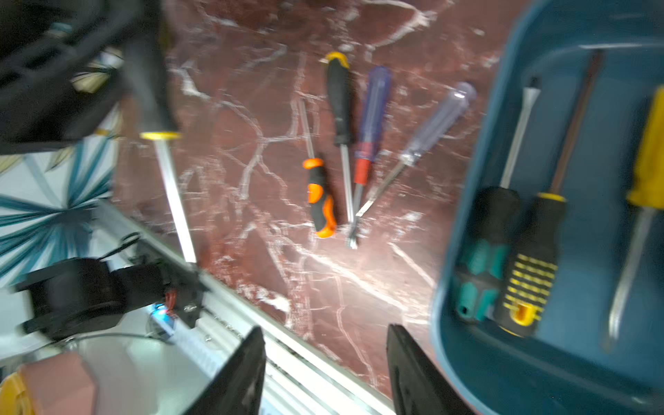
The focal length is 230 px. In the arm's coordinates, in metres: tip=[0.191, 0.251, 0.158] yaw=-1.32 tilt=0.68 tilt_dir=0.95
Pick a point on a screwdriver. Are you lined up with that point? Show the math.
Screwdriver: at (321, 202)
Spot straight below the gripper: (398, 266)
Offset right in the image ≈ -0.072 m
Offset up in the image ≈ 0.058 m
Image right, in the arm's axes = (cos(yaw), sin(yaw)) = (cos(-1.32), sin(-1.32)) = (0.248, -0.969)
Image up, in the arm's axes = (-sin(yaw), cos(yaw)) = (0.969, 0.248)
Move = offset right * image right + offset up * image up = -0.072 * (0.248, -0.969) + 0.058 * (0.969, 0.248) = (0.038, 0.084) m
Goal = tip + move = (0.191, 0.251) + (0.038, 0.084) = (0.229, 0.335) m
Length of the move = sqrt(0.038^2 + 0.084^2) = 0.092 m
Lined up (within 0.02 m)? 0.092 >= 0.02, so no
